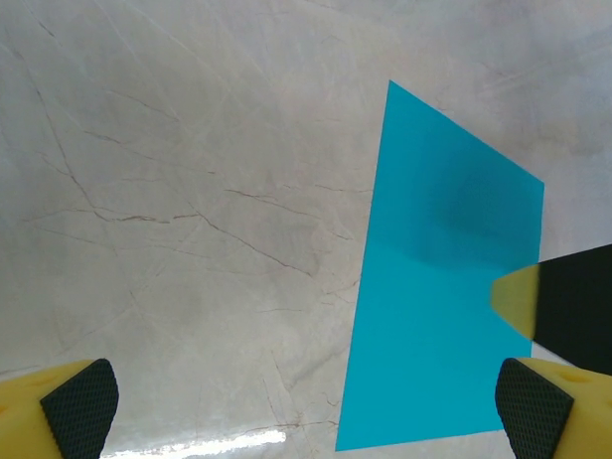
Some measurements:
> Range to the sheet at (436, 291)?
23.7 cm
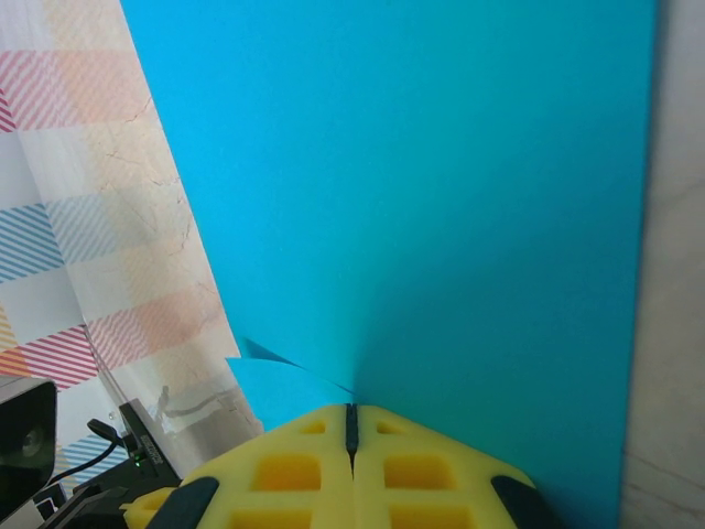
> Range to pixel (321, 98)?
7.2 cm
